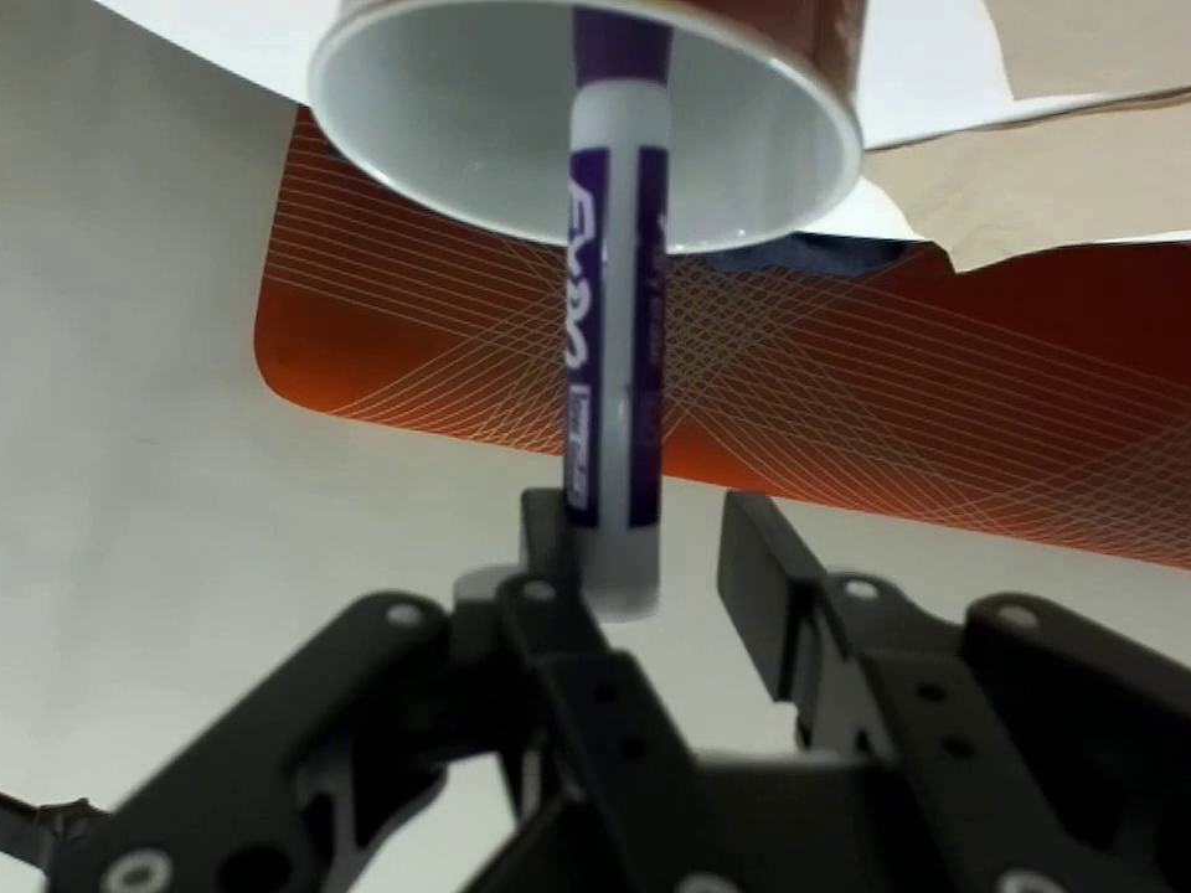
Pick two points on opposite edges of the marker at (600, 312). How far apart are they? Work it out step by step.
True size: about 1.7 cm
Opposite edges: (566, 312), (663, 314)
Apparent size = sqrt((663 - 566)^2 + (314 - 312)^2) = 97 px
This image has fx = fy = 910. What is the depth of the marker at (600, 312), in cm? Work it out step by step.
Depth = focal length * true size / apparent size = 910 * 1.7 / 97 = 15.9 cm
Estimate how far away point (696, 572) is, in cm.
116.7
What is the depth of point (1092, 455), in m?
1.001
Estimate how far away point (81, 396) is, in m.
1.126
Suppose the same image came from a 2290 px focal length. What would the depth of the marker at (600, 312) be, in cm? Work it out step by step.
Depth = focal length * true size / apparent size = 2290 * 1.7 / 97 = 40.1 cm
